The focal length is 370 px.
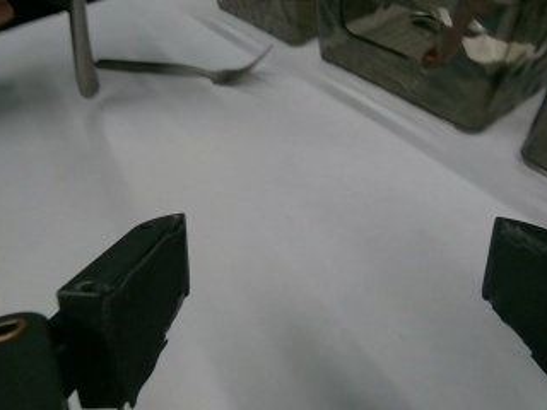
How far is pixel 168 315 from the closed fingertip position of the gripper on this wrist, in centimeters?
5.2

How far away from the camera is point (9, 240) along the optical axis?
0.227 meters

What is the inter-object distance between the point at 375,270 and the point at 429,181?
0.064 meters

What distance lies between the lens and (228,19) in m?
0.388

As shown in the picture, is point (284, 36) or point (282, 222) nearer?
point (282, 222)

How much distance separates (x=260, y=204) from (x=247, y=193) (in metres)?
0.012

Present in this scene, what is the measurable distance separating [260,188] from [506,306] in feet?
0.496

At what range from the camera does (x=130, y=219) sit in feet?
0.720

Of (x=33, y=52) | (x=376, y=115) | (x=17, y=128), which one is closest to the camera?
(x=376, y=115)

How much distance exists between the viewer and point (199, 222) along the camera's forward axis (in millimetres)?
208

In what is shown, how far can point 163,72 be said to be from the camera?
1.091 feet

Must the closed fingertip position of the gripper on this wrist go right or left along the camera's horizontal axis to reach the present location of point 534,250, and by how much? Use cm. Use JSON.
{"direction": "right", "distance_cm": 3.7}

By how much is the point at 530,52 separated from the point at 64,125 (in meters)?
0.324

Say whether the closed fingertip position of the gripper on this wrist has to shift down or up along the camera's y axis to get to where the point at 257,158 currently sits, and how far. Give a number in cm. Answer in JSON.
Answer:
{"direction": "up", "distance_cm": 3.6}

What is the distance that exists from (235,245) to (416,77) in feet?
0.494

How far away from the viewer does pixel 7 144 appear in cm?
30.0

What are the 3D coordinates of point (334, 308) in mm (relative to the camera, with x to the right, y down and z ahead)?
(27, 45, 160)

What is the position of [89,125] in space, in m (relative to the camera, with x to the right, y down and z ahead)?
(-0.141, -0.061, 0.296)

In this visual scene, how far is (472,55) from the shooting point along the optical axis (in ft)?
0.609

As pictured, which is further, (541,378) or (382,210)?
(382,210)

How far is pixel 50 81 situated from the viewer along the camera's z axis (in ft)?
1.185

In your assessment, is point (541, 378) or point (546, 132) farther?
point (546, 132)

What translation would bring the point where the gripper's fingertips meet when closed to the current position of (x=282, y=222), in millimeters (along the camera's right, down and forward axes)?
(-11, 3, 85)

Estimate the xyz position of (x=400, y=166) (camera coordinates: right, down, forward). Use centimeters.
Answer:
(7.3, -2.2, 20.7)

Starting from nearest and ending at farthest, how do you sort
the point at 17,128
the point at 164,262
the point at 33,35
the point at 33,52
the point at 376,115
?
the point at 164,262
the point at 376,115
the point at 17,128
the point at 33,52
the point at 33,35

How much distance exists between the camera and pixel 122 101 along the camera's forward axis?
312 millimetres

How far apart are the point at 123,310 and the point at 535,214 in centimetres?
18.5
